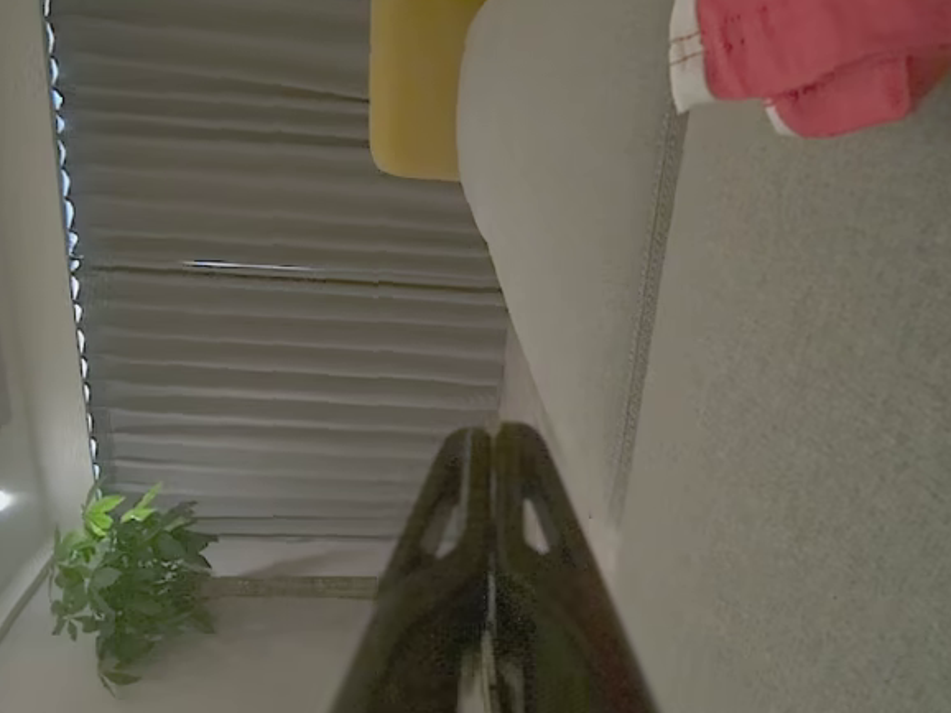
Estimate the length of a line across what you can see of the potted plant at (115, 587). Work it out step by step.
True size ~ 71.1 cm
Opposite edges: (53, 628), (199, 533)
Size in pixels = sqrt((199 - 53)**2 + (628 - 533)**2) = 174 px
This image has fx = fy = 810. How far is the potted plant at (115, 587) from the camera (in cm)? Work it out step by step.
Depth = focal length * true size / size in pixels = 810 * 71.1 / 174 = 331.0 cm
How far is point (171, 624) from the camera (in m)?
3.43
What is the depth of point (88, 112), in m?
3.44
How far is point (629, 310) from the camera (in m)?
0.60
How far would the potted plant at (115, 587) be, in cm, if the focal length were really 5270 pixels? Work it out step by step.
Depth = focal length * true size / size in pixels = 5270 * 71.1 / 174 = 2153.4 cm
